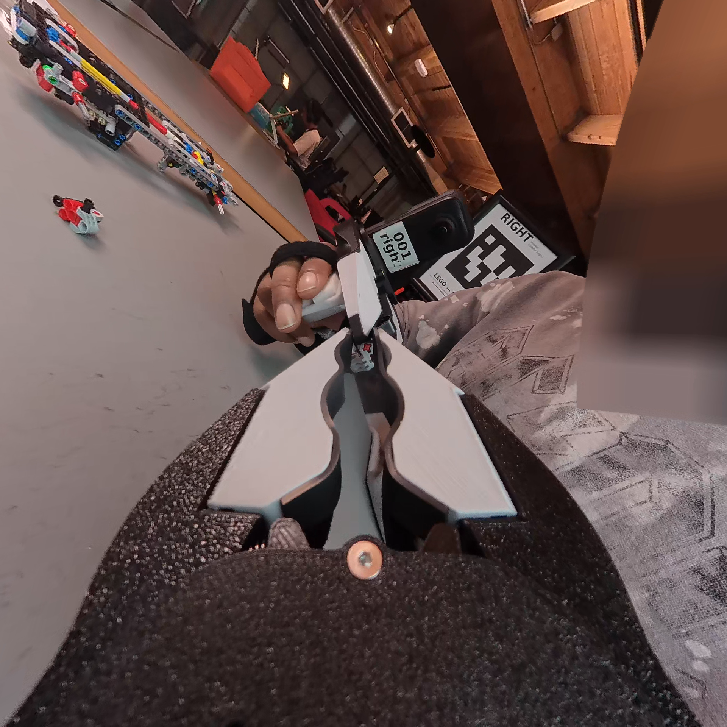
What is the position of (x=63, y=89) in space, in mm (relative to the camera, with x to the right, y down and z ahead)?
(-257, -234, 261)

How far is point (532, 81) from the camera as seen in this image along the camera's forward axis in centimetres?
323.2

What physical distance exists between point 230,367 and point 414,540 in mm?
198

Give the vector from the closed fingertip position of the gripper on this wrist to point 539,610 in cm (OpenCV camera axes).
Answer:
(2.6, 5.2, -10.7)

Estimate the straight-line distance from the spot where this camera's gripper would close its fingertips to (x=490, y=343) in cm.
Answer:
23.4

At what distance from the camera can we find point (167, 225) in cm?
31.4

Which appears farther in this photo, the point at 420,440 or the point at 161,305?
the point at 161,305

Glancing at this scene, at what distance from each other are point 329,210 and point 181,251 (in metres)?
1.19

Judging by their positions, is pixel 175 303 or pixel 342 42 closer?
pixel 175 303

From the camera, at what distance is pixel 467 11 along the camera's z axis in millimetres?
3022

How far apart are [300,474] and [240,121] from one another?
1.51 m

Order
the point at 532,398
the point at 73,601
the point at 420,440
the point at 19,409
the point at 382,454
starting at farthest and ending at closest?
the point at 382,454
the point at 532,398
the point at 19,409
the point at 73,601
the point at 420,440

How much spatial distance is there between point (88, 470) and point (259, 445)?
0.358 feet

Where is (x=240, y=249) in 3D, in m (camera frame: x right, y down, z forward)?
(-0.170, -0.158, 0.422)

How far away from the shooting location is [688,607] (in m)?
0.16

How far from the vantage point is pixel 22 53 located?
254 mm

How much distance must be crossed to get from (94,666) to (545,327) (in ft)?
1.18

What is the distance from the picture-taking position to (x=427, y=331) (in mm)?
444

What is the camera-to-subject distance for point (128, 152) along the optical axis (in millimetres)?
355

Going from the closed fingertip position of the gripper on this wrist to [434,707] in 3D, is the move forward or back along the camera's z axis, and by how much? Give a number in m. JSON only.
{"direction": "back", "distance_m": 0.115}

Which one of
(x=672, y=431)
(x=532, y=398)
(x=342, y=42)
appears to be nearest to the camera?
(x=672, y=431)

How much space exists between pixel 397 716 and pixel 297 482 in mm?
40

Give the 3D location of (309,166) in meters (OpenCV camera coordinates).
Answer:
(-0.651, -2.372, 3.678)

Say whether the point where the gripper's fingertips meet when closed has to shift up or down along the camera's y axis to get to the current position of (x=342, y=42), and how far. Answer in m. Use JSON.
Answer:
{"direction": "up", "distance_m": 5.194}

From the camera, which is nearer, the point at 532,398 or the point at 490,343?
the point at 532,398

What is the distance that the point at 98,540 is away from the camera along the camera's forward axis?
0.12 m

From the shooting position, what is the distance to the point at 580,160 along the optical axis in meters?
3.76
